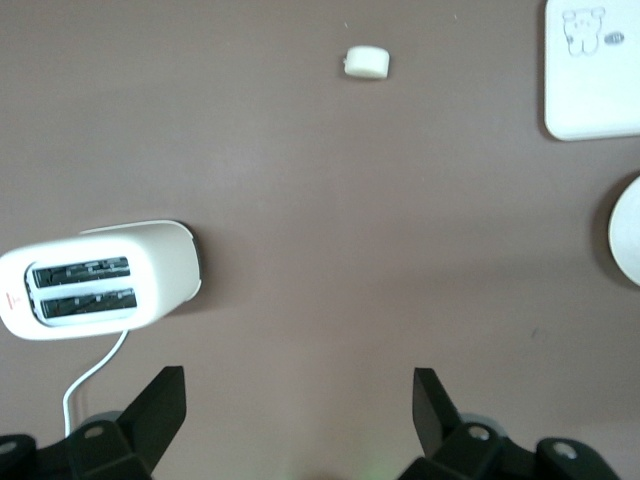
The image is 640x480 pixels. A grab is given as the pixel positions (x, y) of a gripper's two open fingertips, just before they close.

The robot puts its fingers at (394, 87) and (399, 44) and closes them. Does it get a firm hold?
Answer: No

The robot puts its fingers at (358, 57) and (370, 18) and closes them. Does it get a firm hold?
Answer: No

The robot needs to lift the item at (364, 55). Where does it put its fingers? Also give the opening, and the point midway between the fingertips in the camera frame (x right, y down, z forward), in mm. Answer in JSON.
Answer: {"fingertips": [[363, 83], [368, 44]], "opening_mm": 58, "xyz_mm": [65, -272, 582]}

